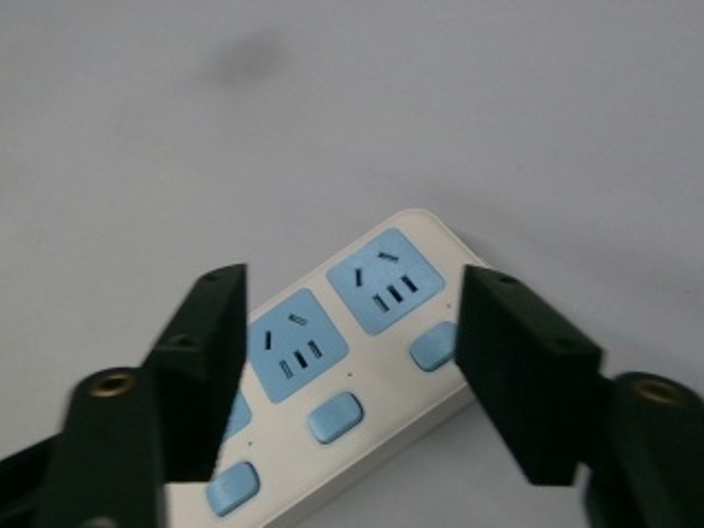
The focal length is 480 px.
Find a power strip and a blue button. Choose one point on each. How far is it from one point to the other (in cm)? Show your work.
Power strip: at (353, 381), depth ≈ 16.3 cm
Blue button: at (335, 416), depth ≈ 15.9 cm
Offset in the image plane ≈ 1.2 cm
Depth offset = 16.3 - 15.9 = 0.4 cm
Total distance = √(offset in the image plane² + depth offset²) = √(1.2² + 0.4²) = 1.3 cm
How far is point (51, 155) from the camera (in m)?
0.344
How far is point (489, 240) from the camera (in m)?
0.203
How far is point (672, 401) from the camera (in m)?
0.065
